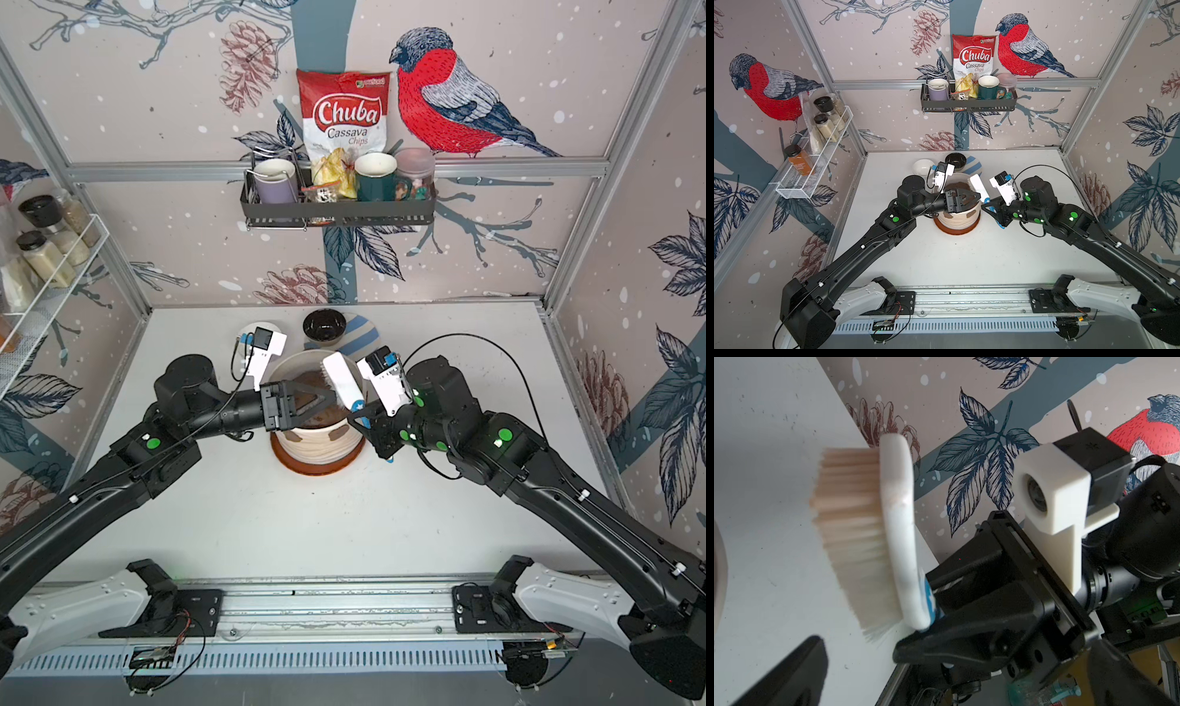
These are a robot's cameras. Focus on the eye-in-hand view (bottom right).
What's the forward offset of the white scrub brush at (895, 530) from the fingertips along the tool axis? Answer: 0.6 cm
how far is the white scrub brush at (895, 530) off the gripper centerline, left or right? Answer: 1.9 cm left
